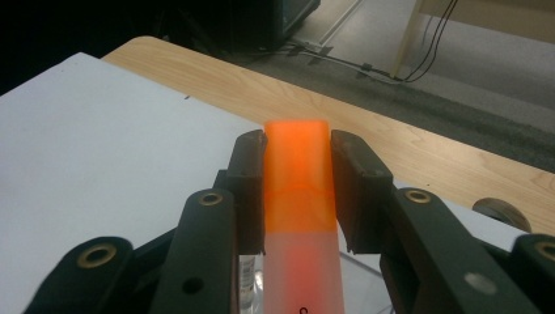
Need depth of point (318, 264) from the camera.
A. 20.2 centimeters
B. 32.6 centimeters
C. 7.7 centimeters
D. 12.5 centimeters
C. 7.7 centimeters
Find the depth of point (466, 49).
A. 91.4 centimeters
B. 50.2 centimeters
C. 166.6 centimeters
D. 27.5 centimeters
C. 166.6 centimeters
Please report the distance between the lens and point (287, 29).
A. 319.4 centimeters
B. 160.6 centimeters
B. 160.6 centimeters
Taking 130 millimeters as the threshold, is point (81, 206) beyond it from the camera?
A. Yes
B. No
A. Yes
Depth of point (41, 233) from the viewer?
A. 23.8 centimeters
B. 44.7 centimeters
A. 23.8 centimeters
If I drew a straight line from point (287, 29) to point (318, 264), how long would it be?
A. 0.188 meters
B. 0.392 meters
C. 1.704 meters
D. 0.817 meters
C. 1.704 meters
